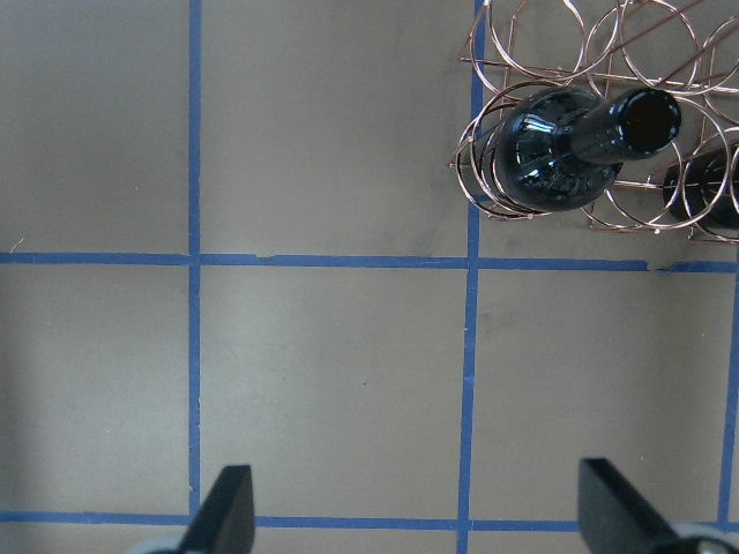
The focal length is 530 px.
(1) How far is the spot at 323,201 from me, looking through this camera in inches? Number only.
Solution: 18.3
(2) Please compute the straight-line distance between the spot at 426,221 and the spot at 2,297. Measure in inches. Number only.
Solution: 15.0
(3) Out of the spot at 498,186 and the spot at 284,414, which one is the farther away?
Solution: spot at 284,414
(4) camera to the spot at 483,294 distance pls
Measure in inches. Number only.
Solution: 18.5
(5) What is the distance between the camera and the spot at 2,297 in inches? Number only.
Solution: 18.6
